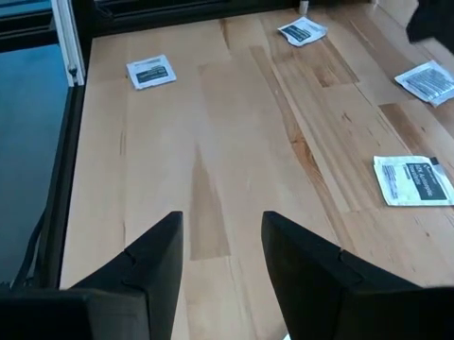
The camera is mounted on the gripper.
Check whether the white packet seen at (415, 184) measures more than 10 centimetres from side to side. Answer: Nope
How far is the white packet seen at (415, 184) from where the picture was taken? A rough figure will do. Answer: 10 inches
